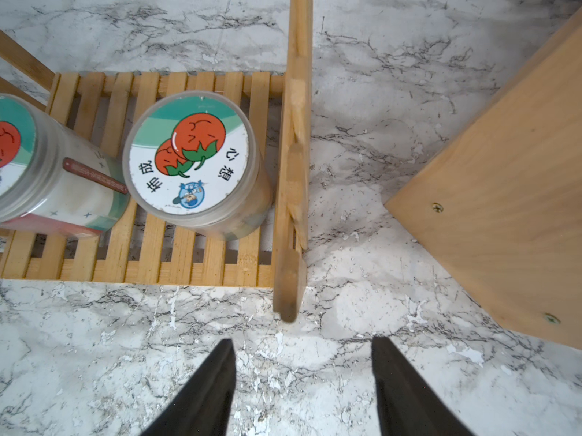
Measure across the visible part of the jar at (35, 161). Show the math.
Physical span ≈ 8.0 cm
Edges: (26, 230), (42, 112)
Span in pixels = √((42 - 26)² + (230 - 112)²) = 119 px
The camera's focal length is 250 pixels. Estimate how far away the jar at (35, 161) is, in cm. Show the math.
Distance = focal length · physical span / span in pixels = 250 · 8.0 / 119 = 16.8 cm
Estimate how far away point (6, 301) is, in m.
0.244
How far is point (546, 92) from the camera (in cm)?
8.7
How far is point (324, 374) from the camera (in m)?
0.222
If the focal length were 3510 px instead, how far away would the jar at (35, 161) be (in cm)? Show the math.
Distance = focal length · physical span / span in pixels = 3510 · 8.0 / 119 = 236.0 cm
